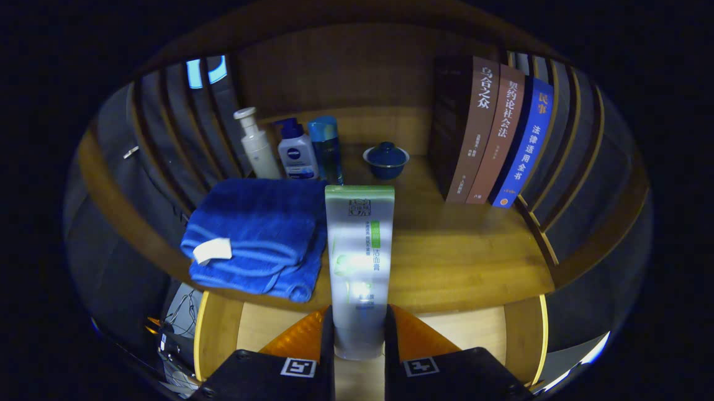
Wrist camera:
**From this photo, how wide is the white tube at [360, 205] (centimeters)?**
Approximately 3.3 centimetres.

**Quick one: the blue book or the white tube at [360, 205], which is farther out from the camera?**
The blue book, it's more distant.

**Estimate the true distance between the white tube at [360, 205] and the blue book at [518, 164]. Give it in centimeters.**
Just about 26.9 centimetres.

